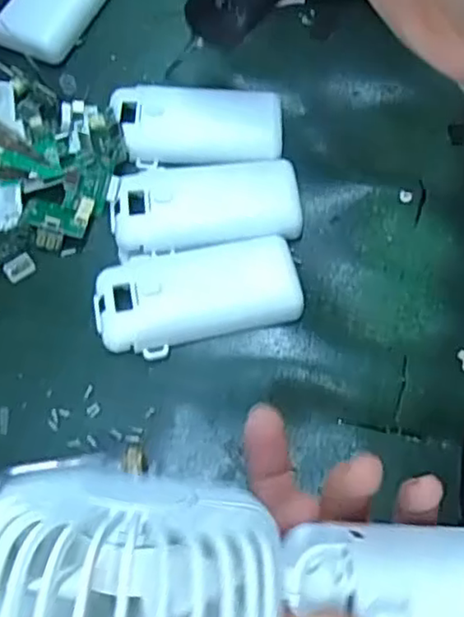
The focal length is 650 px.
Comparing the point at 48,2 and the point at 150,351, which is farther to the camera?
the point at 48,2

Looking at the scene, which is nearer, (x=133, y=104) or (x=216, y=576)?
(x=216, y=576)

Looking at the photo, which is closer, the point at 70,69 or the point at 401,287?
the point at 401,287

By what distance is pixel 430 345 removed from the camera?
0.313 metres

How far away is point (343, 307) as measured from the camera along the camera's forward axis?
0.322 meters

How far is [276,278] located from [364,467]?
0.115 m

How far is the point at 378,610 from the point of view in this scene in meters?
0.187

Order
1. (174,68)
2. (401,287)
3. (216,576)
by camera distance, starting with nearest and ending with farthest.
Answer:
(216,576), (401,287), (174,68)

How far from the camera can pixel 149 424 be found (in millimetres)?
302

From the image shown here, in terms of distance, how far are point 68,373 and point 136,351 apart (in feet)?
0.115

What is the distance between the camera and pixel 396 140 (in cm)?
35.7

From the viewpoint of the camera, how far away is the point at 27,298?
0.321 m

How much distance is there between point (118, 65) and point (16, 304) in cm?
15.0

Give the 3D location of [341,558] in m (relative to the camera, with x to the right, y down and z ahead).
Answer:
(0.032, 0.072, 0.196)

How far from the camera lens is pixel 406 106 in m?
0.364

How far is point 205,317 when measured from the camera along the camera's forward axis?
0.302 metres

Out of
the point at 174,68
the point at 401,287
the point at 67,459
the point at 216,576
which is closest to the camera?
the point at 216,576

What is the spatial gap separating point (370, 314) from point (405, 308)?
18mm

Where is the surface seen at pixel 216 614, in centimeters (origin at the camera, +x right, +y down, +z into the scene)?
(-0.3, 7.6, 17.2)

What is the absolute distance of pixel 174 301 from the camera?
30.2 cm

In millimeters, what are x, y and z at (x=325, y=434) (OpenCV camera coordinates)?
(43, 57, 301)

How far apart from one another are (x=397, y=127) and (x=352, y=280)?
100 mm

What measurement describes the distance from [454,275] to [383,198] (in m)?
0.055
